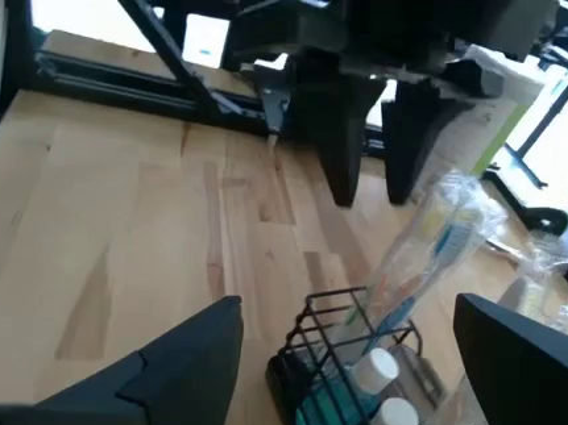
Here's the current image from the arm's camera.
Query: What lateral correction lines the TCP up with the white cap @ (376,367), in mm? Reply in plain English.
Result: The lateral offset of the white cap @ (376,367) from the gripper fingertips is 27 mm right.
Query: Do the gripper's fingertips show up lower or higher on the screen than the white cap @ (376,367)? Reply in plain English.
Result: The gripper's fingertips are higher in the photo.
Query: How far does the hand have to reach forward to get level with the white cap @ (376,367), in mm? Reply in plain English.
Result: Ignoring sideways offset, the white cap @ (376,367) is ahead of the fingertips along the gripper's axis by 121 mm.
